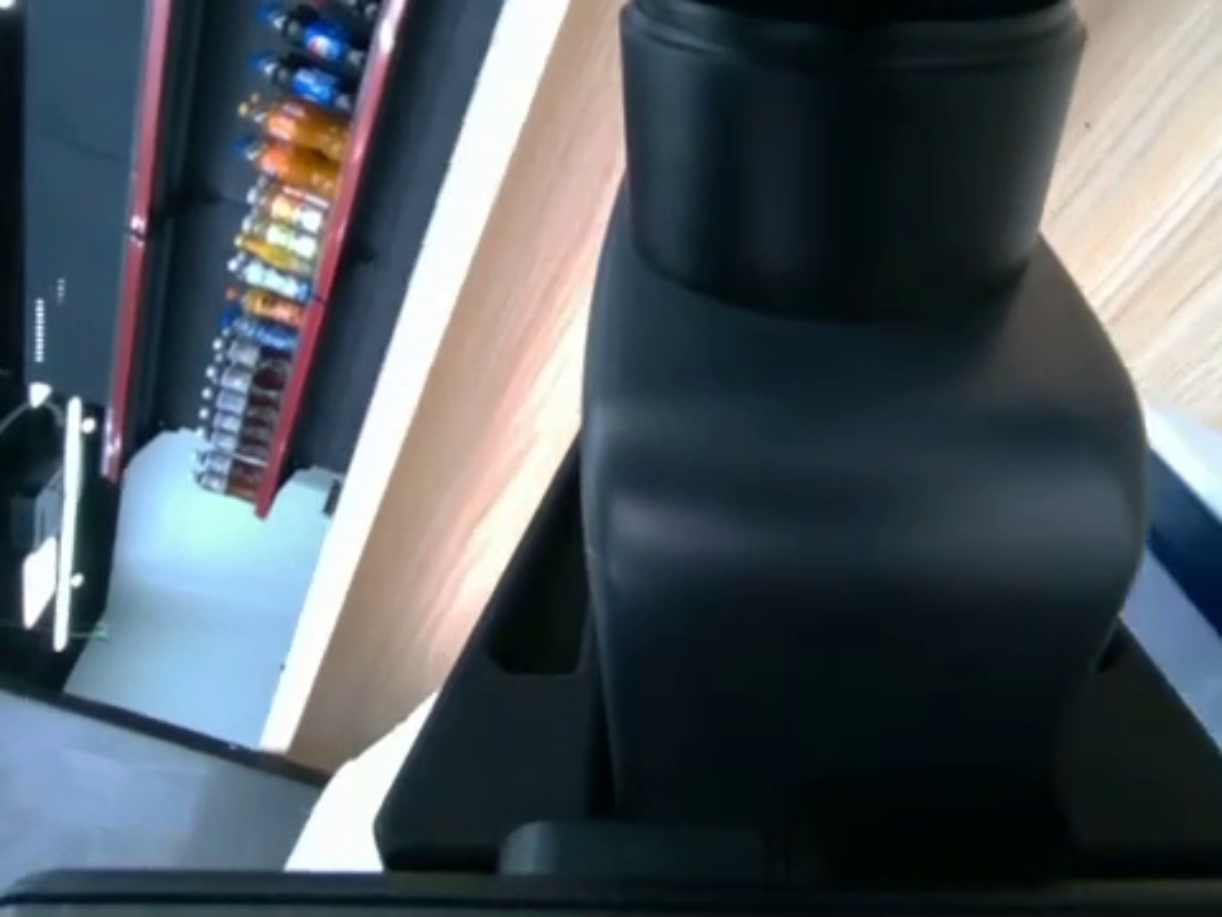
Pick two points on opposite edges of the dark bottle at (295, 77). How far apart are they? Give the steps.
True size ≈ 21.5 cm
Edges: (252, 62), (355, 98)
Apparent size = √((355 − 252)² + (98 − 62)²) = 109 px
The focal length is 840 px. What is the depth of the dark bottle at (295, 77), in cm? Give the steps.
Depth = focal length × true size / apparent size = 840 × 21.5 / 109 = 165.7 cm
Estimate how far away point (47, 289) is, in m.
2.047
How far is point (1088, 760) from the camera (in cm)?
7.4
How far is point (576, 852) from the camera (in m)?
0.063
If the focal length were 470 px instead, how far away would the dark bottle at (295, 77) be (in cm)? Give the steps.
Depth = focal length × true size / apparent size = 470 × 21.5 / 109 = 92.7 cm
